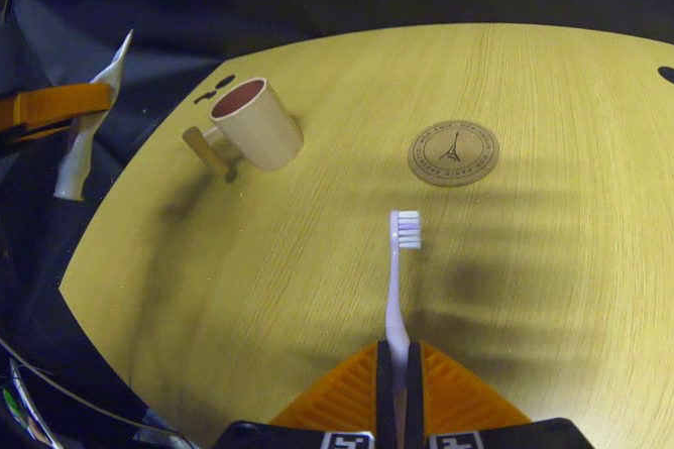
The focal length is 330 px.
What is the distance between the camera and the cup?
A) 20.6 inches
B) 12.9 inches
B
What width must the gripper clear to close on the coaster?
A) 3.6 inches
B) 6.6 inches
A
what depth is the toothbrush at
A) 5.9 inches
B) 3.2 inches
A
